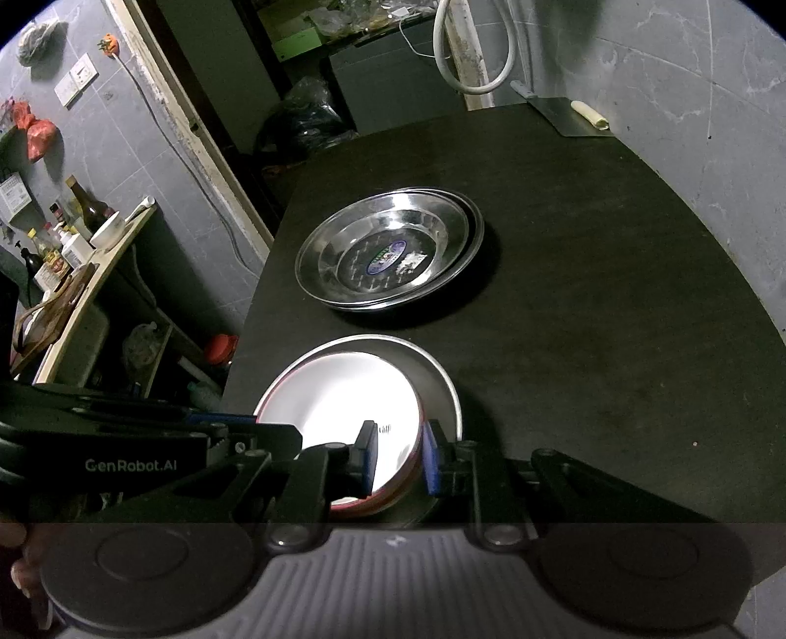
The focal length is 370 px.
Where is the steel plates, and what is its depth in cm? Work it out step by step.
Position in the image: (388, 251)
Edges: (297, 279), (482, 219)
Size in the image = √((482 - 297)² + (279 - 219)²) = 194 px
Actual size ≈ 16.4 cm
Distance = focal length · actual size / size in the image = 370 · 16.4 / 194 = 31.3 cm
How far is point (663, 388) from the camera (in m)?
0.191
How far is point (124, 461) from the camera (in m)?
0.080
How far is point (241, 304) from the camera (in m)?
1.227
